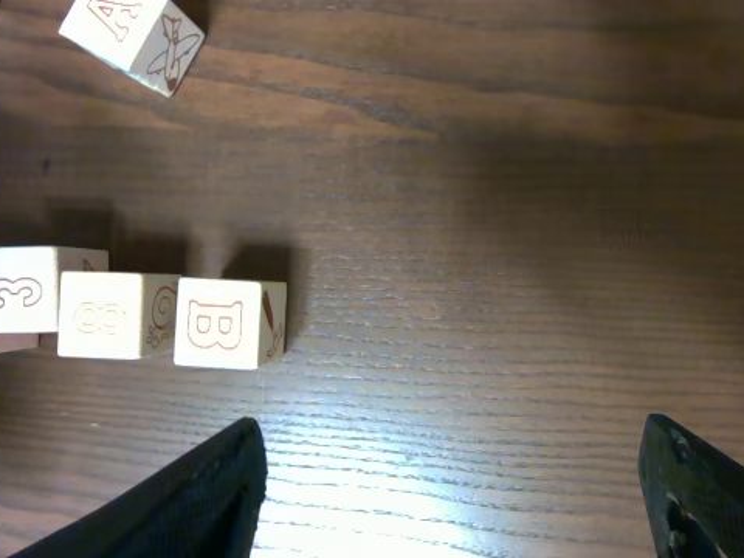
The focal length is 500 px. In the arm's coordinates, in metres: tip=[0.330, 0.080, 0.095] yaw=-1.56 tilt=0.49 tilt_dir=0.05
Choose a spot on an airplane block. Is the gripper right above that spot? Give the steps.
Airplane block: at (140, 33)
Spot straight below the gripper: (449, 381)
Gap right in the picture ≈ -0.110 m
Gap up in the picture ≈ 0.125 m
Picture right, in the arm's axes = (cos(yaw), sin(yaw)) = (cos(-1.56), sin(-1.56)) = (0.011, -1.000)
Picture up, in the arm's axes = (-sin(yaw), cos(yaw)) = (1.000, 0.011)
Move = gap right × picture right + gap up × picture up = -0.110 × (0.011, -1.000) + 0.125 × (1.000, 0.011) = (0.124, 0.111) m
New position = tip + move = (0.330, 0.080) + (0.124, 0.111) = (0.454, 0.191) m
Distance to move = √(0.124² + 0.111²) = 0.166 m
Lined up (within 0.02 m)? 0.166 ≥ 0.02, so no
